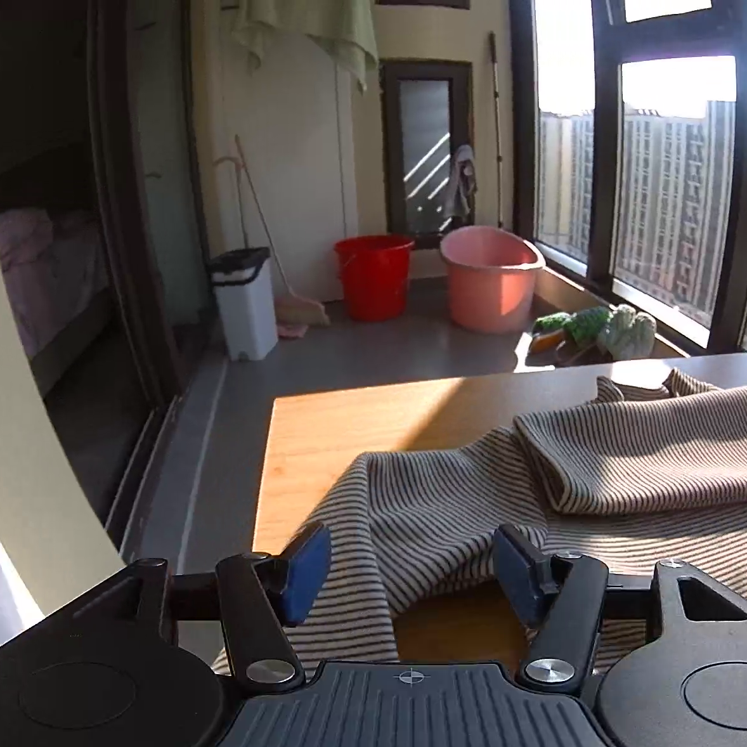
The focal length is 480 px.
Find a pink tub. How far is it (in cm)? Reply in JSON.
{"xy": [490, 278], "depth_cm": 170.3}
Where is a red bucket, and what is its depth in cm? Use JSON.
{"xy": [373, 276], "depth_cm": 185.6}
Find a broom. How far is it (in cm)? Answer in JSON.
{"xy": [294, 304], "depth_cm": 189.2}
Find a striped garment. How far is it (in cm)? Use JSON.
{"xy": [630, 482], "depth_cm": 27.0}
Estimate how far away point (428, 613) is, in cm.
22.2
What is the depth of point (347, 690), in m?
0.058
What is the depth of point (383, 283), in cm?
188.3
